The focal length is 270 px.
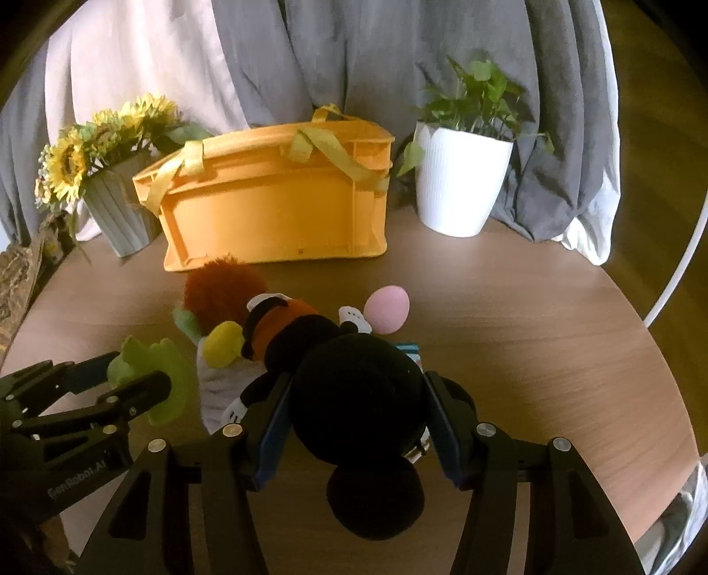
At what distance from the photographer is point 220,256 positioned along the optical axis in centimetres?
29.8

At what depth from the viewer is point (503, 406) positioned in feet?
0.602

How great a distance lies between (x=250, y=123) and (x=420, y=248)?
41.8 cm

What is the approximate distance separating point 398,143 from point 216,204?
1.018 ft

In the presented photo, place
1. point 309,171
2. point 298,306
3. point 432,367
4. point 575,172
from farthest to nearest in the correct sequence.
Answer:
point 575,172
point 309,171
point 432,367
point 298,306

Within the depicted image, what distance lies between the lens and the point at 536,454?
0.201 feet

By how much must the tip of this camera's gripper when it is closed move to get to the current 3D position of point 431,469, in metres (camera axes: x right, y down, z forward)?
(0.047, 0.073, 0.023)

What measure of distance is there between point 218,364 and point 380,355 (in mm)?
114

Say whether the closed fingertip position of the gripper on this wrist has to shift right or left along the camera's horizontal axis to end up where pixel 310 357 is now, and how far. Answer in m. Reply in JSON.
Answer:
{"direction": "left", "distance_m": 0.021}

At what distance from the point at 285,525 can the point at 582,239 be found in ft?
1.829

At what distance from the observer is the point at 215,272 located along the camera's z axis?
197 mm

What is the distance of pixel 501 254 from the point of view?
0.341 meters

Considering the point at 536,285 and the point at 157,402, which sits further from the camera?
the point at 536,285

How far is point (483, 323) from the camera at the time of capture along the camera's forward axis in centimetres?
24.8

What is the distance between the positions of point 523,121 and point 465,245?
249mm

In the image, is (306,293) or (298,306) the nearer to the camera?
(298,306)

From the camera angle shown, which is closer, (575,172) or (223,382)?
(223,382)

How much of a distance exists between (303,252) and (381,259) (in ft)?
0.300

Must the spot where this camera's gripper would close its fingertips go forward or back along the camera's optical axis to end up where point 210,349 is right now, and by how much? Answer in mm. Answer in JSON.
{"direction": "forward", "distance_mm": 26}

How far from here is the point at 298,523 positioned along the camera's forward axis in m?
0.124

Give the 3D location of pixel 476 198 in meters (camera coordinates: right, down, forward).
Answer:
(0.155, -0.140, 0.317)

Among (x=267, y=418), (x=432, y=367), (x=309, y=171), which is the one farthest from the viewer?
(x=309, y=171)

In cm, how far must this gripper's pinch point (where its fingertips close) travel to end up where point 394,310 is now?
9.8

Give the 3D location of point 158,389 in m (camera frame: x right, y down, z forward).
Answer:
(-0.113, 0.048, 0.119)

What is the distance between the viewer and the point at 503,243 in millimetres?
364

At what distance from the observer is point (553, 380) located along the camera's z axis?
196mm

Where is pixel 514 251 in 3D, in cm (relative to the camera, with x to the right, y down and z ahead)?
(23.0, -7.8, 35.0)
